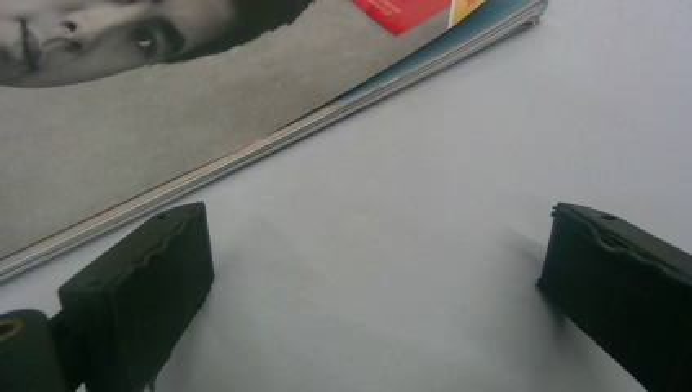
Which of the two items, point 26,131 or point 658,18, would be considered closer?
point 26,131

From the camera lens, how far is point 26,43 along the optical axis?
13.6 centimetres

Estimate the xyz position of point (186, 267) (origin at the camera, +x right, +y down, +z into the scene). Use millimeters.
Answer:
(-34, 15, 76)

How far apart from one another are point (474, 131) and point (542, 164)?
2.3cm

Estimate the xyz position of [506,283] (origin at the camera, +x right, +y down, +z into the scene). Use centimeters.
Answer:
(4.3, 2.3, 9.4)

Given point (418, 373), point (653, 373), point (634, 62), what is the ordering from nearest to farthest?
point (653, 373) → point (418, 373) → point (634, 62)

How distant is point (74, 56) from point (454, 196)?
148 millimetres

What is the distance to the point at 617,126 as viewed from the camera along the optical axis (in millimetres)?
118

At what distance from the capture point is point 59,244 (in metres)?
0.099

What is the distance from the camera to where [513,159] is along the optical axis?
0.369 ft

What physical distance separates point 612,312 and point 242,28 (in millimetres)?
148

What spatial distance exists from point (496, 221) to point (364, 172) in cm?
4.1

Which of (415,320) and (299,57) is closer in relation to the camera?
(415,320)

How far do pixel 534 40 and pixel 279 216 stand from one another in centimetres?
12.0

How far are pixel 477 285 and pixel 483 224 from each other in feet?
0.059

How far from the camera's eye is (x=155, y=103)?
0.123 m

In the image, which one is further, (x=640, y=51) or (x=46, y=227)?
(x=640, y=51)

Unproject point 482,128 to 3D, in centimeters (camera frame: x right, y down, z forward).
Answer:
(4.6, -2.3, 11.8)

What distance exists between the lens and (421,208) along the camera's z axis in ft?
0.343

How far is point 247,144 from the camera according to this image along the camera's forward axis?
0.378ft

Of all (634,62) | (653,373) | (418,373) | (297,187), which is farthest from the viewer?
(634,62)

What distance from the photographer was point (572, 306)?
76 millimetres

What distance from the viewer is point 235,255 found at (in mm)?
98
